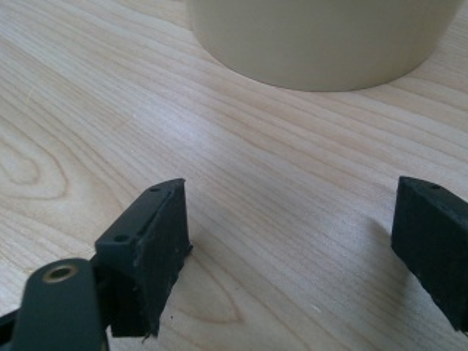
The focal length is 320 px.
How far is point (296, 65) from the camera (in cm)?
12.9
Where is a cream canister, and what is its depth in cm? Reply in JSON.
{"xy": [321, 37], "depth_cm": 11.7}
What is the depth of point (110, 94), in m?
0.139
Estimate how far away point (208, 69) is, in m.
0.147
